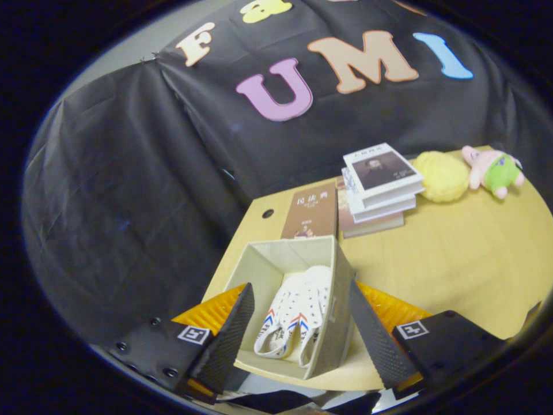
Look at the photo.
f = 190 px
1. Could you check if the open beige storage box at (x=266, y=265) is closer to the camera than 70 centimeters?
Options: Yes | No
Yes
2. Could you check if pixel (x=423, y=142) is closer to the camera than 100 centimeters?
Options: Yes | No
Yes
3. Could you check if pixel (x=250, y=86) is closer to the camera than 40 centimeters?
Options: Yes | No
No
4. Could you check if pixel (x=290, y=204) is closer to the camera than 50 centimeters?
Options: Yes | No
No
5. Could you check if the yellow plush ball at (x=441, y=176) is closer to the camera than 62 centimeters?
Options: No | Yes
Yes
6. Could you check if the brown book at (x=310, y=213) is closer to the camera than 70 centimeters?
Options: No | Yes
Yes
